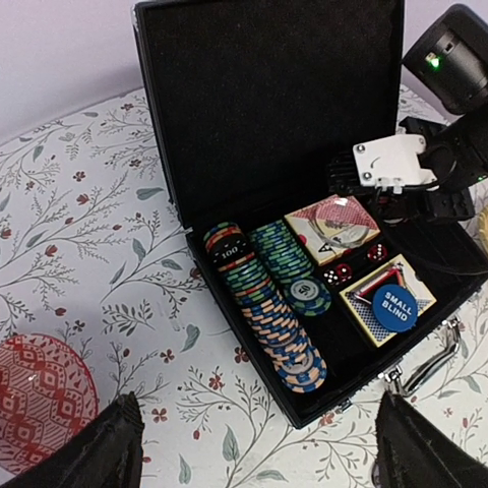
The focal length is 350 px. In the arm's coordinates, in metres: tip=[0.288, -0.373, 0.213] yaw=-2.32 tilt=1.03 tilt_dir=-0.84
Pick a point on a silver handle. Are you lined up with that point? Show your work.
Silver handle: at (431, 366)
Going straight down, the gripper lands at: (225, 431)
Offset right in the picture ~ 0.206 m
Offset up in the picture ~ 0.053 m
Picture right, in the arm's axes = (cos(yaw), sin(yaw)) = (cos(-2.32), sin(-2.32)) = (-0.681, -0.732)
Picture up, in the arm's axes = (-sin(yaw), cos(yaw)) = (0.732, -0.681)
Move = offset right * picture right + offset up * picture up = 0.206 * (-0.681, -0.732) + 0.053 * (0.732, -0.681) = (-0.101, -0.187) m
Target = tip + move = (0.288, -0.373) + (-0.101, -0.187) = (0.187, -0.560) m
Length of the move = sqrt((-0.101)**2 + (-0.187)**2) = 0.213 m
Lined up (within 0.02 m)? 0.213 >= 0.02, so no
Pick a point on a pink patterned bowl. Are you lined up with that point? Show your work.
Pink patterned bowl: at (34, 391)
Going straight down, the gripper lands at: (225, 431)
Offset right in the picture ~ -0.175 m
Offset up in the picture ~ 0.012 m
Picture right, in the arm's axes = (cos(yaw), sin(yaw)) = (cos(-2.32), sin(-2.32)) = (-0.681, -0.732)
Picture up, in the arm's axes = (-sin(yaw), cos(yaw)) = (0.732, -0.681)
Move = offset right * picture right + offset up * picture up = -0.175 * (-0.681, -0.732) + 0.012 * (0.732, -0.681) = (0.128, 0.120) m
Target = tip + move = (0.288, -0.373) + (0.128, 0.120) = (0.416, -0.253) m
Length of the move = sqrt(0.128**2 + 0.120**2) = 0.175 m
Lined up (within 0.02 m)? 0.175 >= 0.02, so no
